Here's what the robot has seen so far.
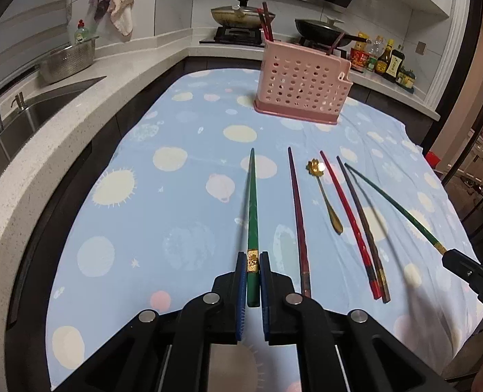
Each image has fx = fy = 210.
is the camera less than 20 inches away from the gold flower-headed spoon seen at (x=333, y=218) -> yes
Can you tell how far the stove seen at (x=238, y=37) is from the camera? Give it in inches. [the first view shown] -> 31.9 inches
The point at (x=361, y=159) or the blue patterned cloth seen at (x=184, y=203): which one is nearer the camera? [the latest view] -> the blue patterned cloth seen at (x=184, y=203)
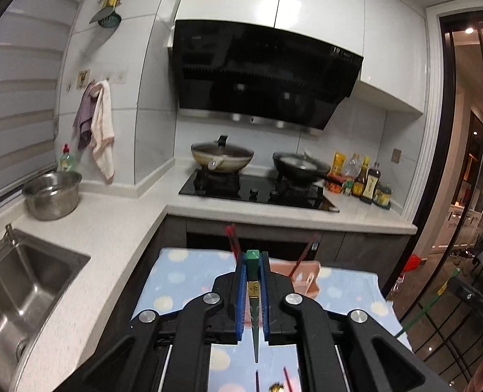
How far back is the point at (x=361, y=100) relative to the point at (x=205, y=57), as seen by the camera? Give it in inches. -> 15.3 inches
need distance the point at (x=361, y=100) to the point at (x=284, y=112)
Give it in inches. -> 24.7 inches
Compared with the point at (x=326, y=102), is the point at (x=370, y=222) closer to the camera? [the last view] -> yes
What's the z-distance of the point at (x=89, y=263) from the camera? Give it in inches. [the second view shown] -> 15.9 inches
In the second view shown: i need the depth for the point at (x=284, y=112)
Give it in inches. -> 44.3 inches
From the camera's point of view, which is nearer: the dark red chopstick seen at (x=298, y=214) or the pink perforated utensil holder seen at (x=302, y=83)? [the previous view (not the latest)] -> the dark red chopstick
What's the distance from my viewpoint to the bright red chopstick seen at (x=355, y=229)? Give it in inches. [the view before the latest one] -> 8.7 inches
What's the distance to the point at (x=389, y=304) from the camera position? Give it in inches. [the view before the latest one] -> 6.3 inches
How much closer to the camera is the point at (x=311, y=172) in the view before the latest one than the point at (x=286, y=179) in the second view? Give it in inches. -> 34.3 inches
